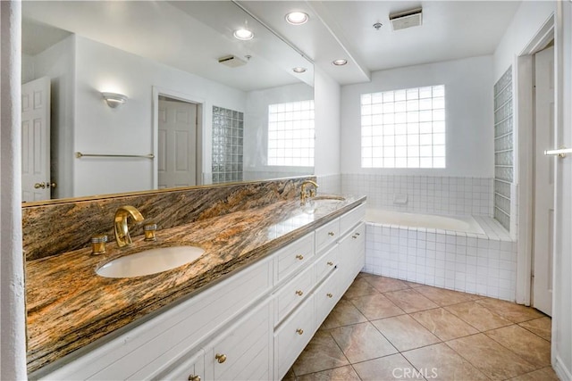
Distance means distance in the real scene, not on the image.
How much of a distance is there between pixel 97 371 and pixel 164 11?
158 centimetres

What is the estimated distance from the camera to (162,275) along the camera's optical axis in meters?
0.84

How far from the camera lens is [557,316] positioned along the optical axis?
1.53 metres

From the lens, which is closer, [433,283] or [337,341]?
[337,341]

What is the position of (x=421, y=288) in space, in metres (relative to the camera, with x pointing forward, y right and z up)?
(2.67, 1.26, -0.91)

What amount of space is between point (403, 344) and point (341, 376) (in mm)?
520

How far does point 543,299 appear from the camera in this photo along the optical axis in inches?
85.9

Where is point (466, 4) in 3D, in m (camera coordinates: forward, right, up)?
(2.23, 1.41, 1.45)

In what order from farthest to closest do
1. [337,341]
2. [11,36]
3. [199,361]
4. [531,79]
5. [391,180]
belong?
1. [391,180]
2. [531,79]
3. [337,341]
4. [199,361]
5. [11,36]

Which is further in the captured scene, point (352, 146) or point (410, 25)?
point (352, 146)

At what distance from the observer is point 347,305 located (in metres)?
2.33

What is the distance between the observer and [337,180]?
3949 mm

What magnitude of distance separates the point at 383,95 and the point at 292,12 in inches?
86.1

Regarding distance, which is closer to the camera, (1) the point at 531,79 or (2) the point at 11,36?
(2) the point at 11,36

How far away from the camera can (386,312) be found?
2227 mm

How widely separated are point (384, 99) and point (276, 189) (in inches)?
89.8

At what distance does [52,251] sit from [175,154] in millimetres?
707

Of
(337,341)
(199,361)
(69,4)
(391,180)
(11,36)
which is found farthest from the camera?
(391,180)

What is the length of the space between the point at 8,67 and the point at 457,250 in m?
3.00

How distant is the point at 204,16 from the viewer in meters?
1.74

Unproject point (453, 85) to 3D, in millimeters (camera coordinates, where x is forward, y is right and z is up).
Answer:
(3393, 1980, 1246)

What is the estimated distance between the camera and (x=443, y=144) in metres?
3.48

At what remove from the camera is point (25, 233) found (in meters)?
0.94
